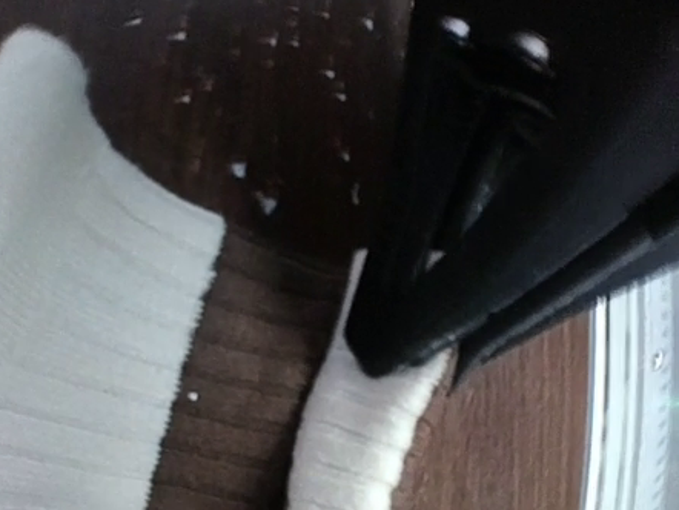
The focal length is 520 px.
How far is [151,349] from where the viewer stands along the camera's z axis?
0.269 ft

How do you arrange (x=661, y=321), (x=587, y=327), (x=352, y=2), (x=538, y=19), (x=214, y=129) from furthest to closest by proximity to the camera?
(x=661, y=321)
(x=587, y=327)
(x=352, y=2)
(x=214, y=129)
(x=538, y=19)

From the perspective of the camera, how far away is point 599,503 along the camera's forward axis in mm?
198

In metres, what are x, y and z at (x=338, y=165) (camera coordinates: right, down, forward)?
(0.000, -0.020, 0.115)

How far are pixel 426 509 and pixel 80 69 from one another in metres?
0.13

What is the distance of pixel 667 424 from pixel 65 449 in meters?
0.33

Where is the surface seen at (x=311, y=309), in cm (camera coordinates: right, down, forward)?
(-0.6, 1.1, 10.6)

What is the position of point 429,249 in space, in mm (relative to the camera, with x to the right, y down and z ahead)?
(17, -1, 100)

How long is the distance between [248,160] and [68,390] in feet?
0.18

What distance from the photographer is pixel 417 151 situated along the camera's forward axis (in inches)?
3.69

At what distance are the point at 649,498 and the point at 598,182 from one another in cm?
27.5

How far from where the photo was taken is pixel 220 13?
9.9cm

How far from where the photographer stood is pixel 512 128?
0.10m

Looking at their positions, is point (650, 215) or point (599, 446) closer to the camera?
point (650, 215)

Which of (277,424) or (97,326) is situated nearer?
(97,326)

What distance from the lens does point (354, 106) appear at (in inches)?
4.76

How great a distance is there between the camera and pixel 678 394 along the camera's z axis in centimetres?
28.8

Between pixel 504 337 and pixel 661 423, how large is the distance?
246 mm

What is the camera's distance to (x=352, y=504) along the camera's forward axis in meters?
0.09

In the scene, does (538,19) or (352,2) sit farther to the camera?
(352,2)

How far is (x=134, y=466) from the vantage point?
0.251 feet

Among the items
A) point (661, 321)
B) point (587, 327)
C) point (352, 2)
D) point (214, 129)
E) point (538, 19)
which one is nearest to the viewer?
point (538, 19)

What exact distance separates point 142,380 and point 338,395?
1.49 inches
